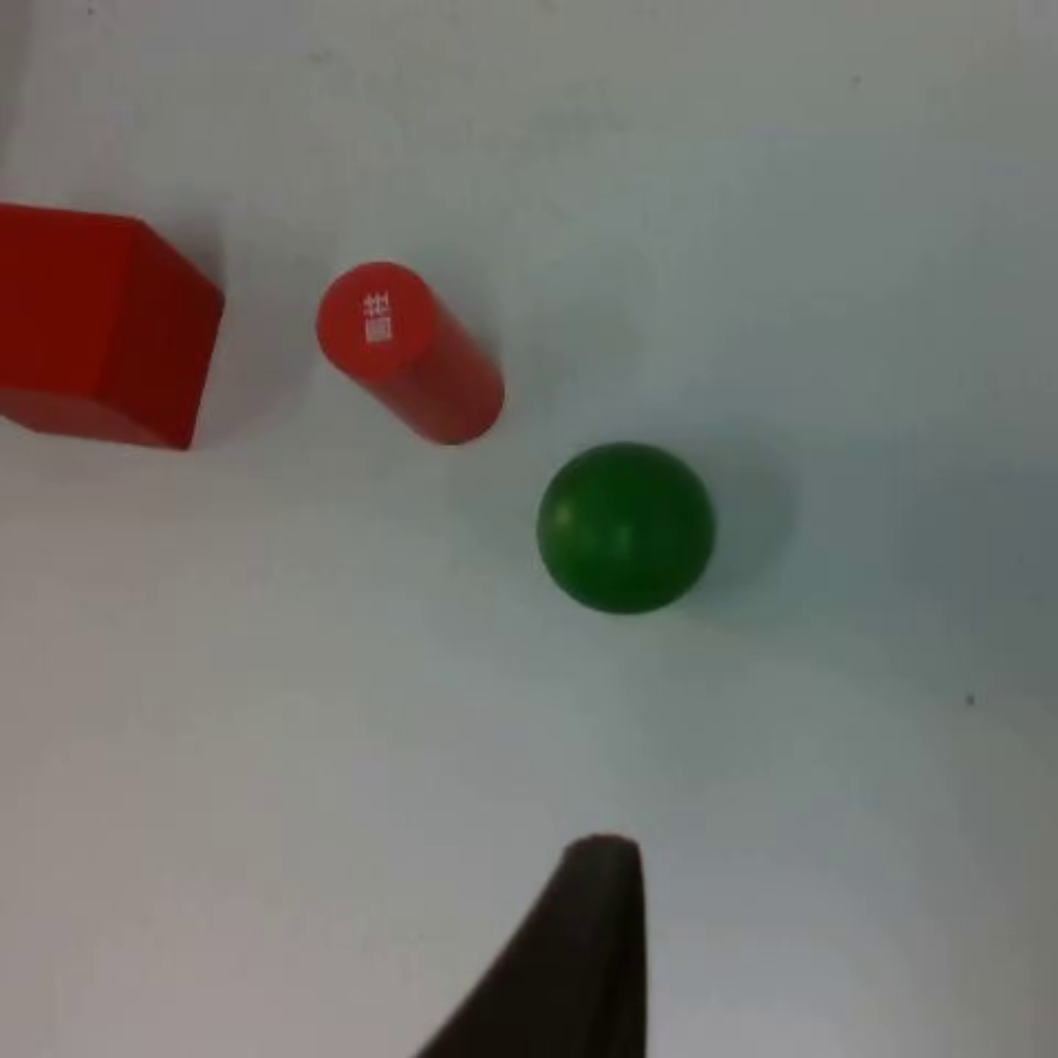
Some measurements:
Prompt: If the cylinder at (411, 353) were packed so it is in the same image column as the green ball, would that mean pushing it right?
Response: Yes.

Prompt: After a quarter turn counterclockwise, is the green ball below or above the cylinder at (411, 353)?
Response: Above.

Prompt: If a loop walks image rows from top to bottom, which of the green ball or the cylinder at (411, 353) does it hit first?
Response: The cylinder.

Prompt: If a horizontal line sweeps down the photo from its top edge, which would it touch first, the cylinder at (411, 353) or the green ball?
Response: The cylinder.

